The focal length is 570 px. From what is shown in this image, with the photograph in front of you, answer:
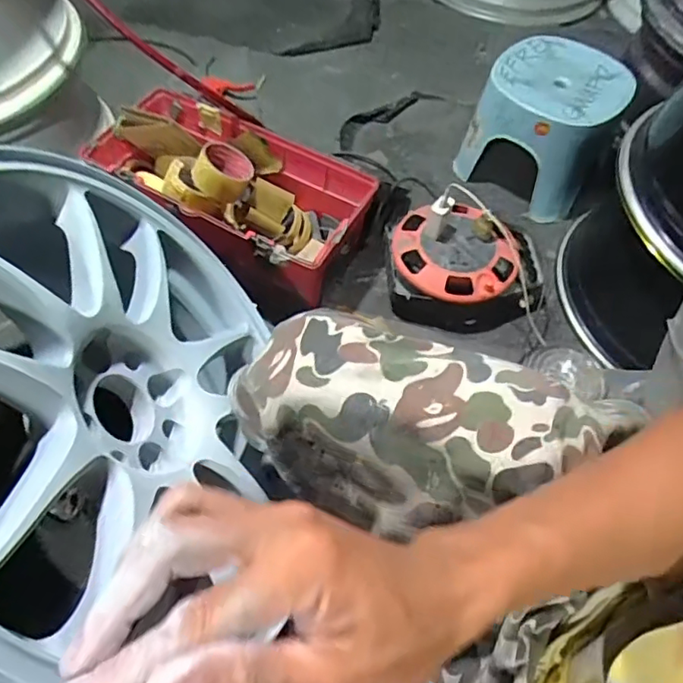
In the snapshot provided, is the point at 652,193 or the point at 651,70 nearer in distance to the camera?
the point at 652,193

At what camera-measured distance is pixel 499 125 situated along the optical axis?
1.018 m

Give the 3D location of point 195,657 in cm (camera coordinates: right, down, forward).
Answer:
(-4.9, 10.5, 18.8)

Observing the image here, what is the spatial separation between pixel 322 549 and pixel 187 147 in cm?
84.7

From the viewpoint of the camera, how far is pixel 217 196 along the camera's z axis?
85.8 centimetres

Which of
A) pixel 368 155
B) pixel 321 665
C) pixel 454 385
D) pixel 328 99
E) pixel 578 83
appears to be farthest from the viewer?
pixel 328 99

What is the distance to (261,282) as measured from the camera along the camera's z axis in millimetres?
886

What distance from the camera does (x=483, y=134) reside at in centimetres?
104.9

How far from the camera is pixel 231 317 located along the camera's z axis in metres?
0.644

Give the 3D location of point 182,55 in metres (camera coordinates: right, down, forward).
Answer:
(-0.360, -0.648, 1.279)

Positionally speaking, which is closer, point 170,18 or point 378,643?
point 378,643

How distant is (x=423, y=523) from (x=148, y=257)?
36.5 cm

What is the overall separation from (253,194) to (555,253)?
1.864 ft

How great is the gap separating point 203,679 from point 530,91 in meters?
1.026

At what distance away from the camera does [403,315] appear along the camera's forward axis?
0.929 meters

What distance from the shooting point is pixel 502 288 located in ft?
2.885

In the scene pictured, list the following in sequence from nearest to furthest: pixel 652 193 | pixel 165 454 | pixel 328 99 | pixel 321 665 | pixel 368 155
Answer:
pixel 321 665, pixel 165 454, pixel 652 193, pixel 368 155, pixel 328 99

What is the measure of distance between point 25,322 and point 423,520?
12.54 inches

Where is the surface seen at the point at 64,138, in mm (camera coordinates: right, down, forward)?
(-550, -402, 1120)

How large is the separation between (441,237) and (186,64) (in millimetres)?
770

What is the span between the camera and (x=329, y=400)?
0.385 metres

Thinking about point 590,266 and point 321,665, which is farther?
point 590,266

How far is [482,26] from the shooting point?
1497 mm
